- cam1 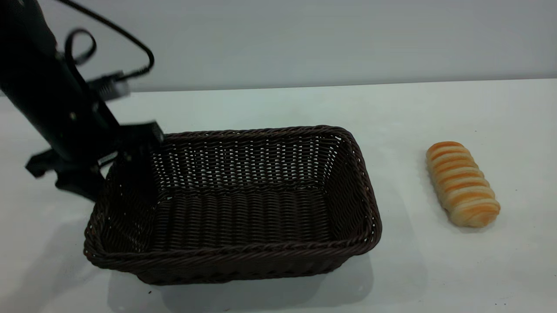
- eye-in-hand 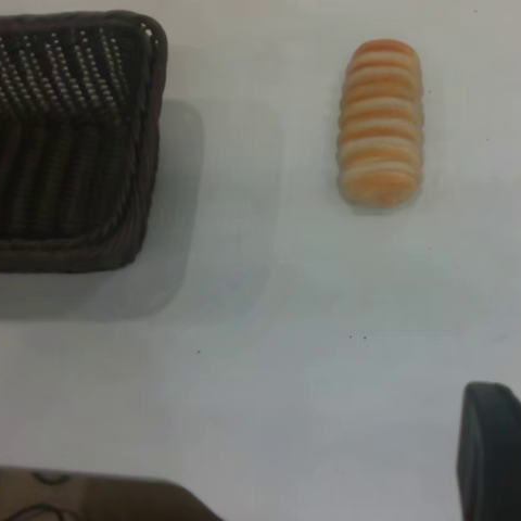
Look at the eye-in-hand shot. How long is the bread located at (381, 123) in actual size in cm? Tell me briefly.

12.8 cm.

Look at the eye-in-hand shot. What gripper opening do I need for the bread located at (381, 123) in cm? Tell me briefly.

Something like 6.2 cm.

